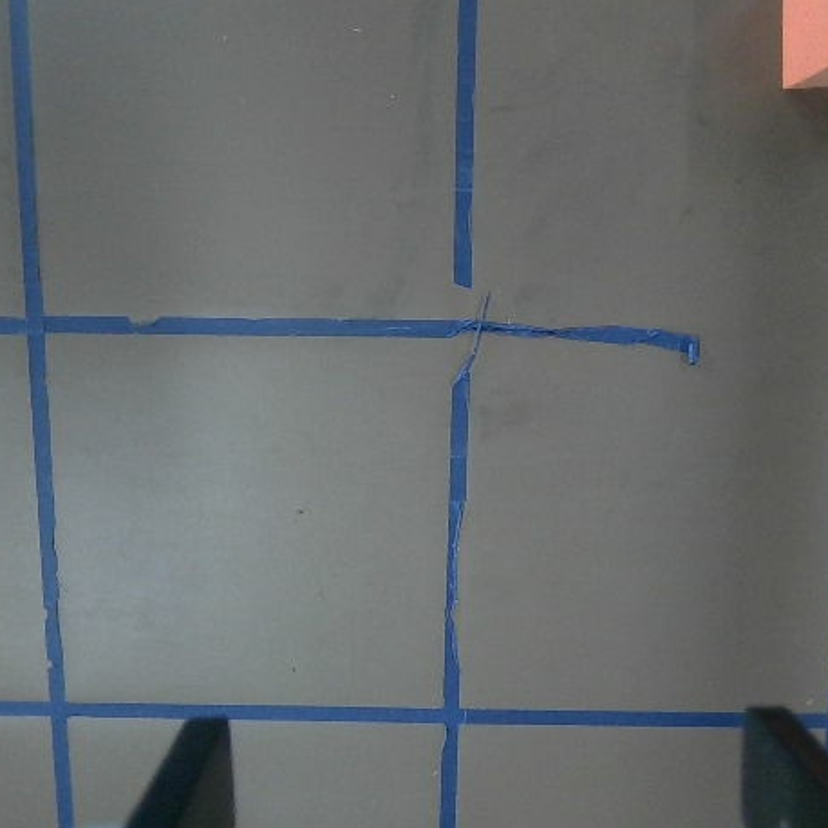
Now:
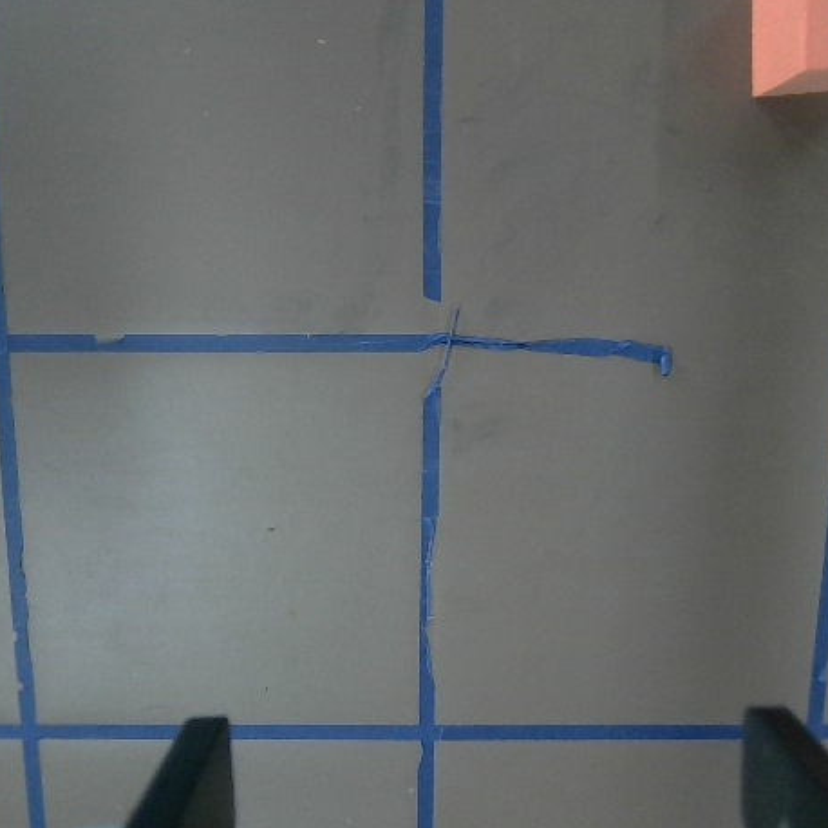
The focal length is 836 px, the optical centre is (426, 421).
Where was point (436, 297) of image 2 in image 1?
[466, 283]
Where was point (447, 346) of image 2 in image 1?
[477, 332]
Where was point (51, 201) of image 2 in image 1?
[89, 185]
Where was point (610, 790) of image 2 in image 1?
[631, 777]
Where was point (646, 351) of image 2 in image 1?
[674, 340]
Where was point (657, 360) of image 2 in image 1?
[684, 349]
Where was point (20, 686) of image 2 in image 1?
[50, 664]
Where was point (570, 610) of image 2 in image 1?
[594, 596]
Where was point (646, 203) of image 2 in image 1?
[675, 192]
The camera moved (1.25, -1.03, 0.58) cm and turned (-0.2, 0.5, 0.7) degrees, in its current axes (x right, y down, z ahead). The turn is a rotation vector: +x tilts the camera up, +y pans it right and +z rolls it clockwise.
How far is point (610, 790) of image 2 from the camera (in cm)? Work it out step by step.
Match in image 1: (631, 777)
Lens distortion: small
Corrected for the turn = (631, 777) rotated by (0.2, -0.5, -0.7) degrees = (627, 770)
Disparity in y = 770 - 790 = -20 px
Pixels from centre = 770 - 421 = 349 px
Depth = (focal length × move down - pixels from centre × move ahead) / disparity = (836 × (-1.03) - 349 × 0.58) / (-20) = (-861.08 - 202.42) / (-20) = -1063.5 / (-20) = 53.2 cm
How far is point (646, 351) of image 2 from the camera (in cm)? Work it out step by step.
Match in image 1: (674, 340)
Lens distortion: small
Corrected for the turn = (674, 340) rotated by (0.2, -0.5, -0.7) degrees = (665, 334)
Disparity in x = 665 - 646 = 19 px
Pixels from centre = 665 - 426 = 239 px
Depth = (focal length × move right - pixels from centre × move ahead) / disparity = (836 × 1.25 - 239 × 0.58) / 19 = (1045 - 138.62) / 19 = 906.38 / 19 = 47.7 cm
